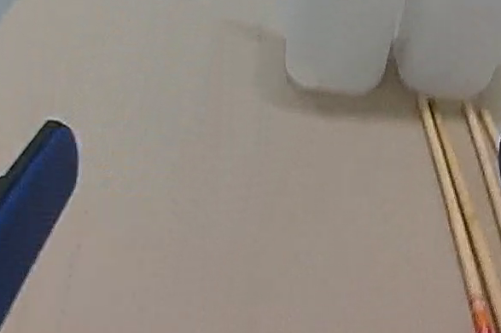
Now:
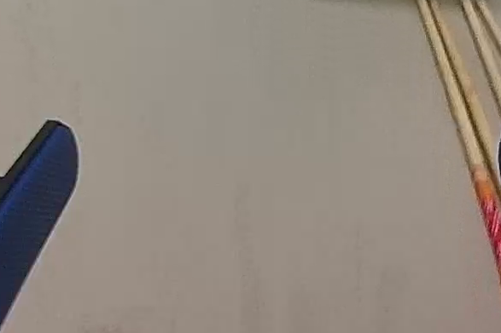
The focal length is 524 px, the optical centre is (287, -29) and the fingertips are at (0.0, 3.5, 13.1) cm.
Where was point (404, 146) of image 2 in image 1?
[405, 275]
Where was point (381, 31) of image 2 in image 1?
[384, 149]
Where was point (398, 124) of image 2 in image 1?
[400, 253]
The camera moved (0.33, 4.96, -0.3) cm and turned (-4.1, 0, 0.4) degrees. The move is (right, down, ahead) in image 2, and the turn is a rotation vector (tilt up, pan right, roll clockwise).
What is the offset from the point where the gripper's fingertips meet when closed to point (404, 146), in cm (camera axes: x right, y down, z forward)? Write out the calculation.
Same point in image 1: (405, 275)
Lens distortion: too large to triangulate
Depth by eye ≈ 23.1 cm
Right of the camera ≈ 5.5 cm
Down from the camera ≈ 8.2 cm
Offset = (right, down, depth) − fingertips = (5.5, 8.2, 23.1) − (0.0, 3.5, 13.1) = (5.5, 4.7, 10.0) cm
Between the fingers? no
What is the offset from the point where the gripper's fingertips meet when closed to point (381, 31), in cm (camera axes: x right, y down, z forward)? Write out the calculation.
Same point in image 1: (384, 149)
Lens distortion: too large to triangulate
Depth by eye ≈ 30.5 cm
Right of the camera ≈ 5.6 cm
Down from the camera ≈ 3.6 cm
Offset = (right, down, depth) − fingertips = (5.6, 3.6, 30.5) − (0.0, 3.5, 13.1) = (5.6, 0.1, 17.4) cm
Between the fingers? no
